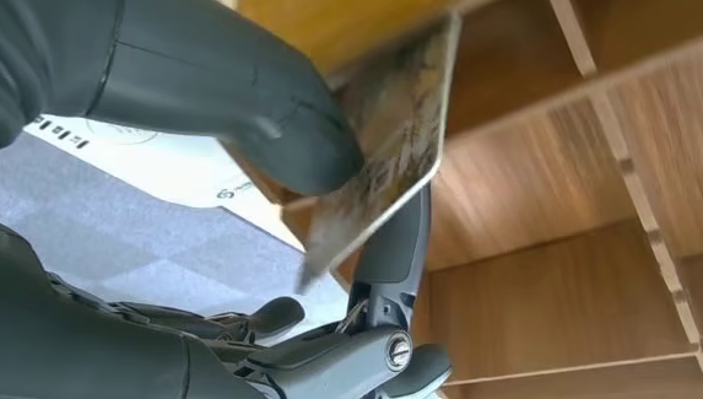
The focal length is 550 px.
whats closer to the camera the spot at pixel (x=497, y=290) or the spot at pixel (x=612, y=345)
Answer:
Between the spot at pixel (x=497, y=290) and the spot at pixel (x=612, y=345), the one that comes first in depth is the spot at pixel (x=612, y=345).
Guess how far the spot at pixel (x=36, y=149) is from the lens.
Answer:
The z-distance from the camera to the spot at pixel (x=36, y=149) is 149.6 cm.
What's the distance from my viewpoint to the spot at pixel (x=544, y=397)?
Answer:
The distance from the camera to the spot at pixel (x=544, y=397) comes out to 22.8 cm.
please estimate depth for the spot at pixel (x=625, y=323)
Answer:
Relative to the camera, the spot at pixel (x=625, y=323) sits at a depth of 19.6 cm.
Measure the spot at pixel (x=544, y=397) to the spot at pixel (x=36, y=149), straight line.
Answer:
Between the spot at pixel (x=544, y=397) and the spot at pixel (x=36, y=149), the distance is 159.1 cm.
